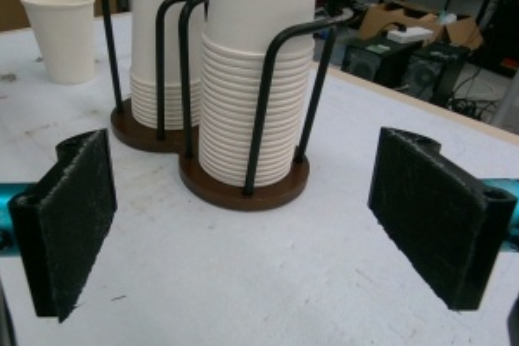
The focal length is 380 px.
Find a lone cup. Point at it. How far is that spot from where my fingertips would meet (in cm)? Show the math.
Where the fingertips would meet: pixel (242, 194), depth ≈ 11.2 cm
Lone cup: pixel (59, 35), depth ≈ 40.7 cm
Forward = object depth - fingertip depth = 40.7 - 11.2 = 29.5 cm
Right of the fingertips ≈ -17.5 cm
Down from the fingertips ≈ -15.5 cm
Total distance = √(forward² + right² + down²) = √(29.5² + (-17.5)² + (-15.5)²) = 37.6 cm
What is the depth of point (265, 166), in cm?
27.2
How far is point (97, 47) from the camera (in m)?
0.550
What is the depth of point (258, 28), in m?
0.217
